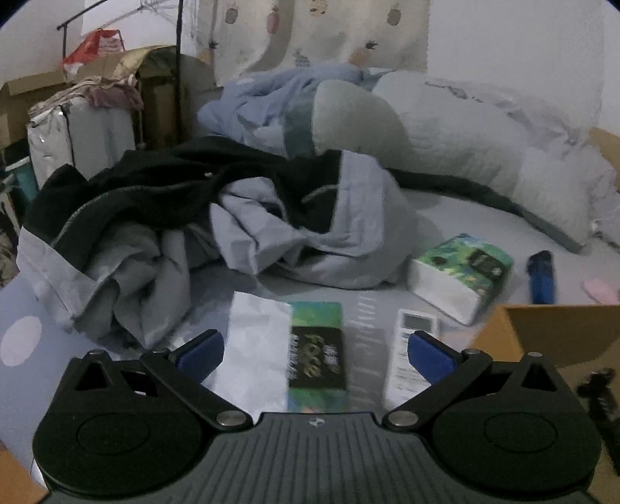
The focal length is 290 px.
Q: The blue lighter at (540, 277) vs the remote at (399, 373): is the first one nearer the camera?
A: No
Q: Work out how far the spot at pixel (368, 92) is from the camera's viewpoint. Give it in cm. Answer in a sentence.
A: From the viewpoint of this photo, the spot at pixel (368, 92) is 46.6 cm away.
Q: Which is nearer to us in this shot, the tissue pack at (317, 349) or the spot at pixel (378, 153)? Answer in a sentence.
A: Weighing the tissue pack at (317, 349) against the spot at pixel (378, 153) for camera distance, the nearer is the tissue pack at (317, 349).
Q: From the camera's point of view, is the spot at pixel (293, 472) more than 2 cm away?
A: Yes
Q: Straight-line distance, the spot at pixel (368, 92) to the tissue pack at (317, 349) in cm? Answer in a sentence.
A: The Euclidean distance from the spot at pixel (368, 92) to the tissue pack at (317, 349) measures 47.2 cm.
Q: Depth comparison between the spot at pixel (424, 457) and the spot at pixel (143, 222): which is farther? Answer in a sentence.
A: Comparing the spot at pixel (143, 222) and the spot at pixel (424, 457), the more distant object is the spot at pixel (143, 222).
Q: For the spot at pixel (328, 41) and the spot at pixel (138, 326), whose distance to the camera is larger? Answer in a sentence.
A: Of the spot at pixel (328, 41) and the spot at pixel (138, 326), the more distant from the viewpoint is the spot at pixel (328, 41).
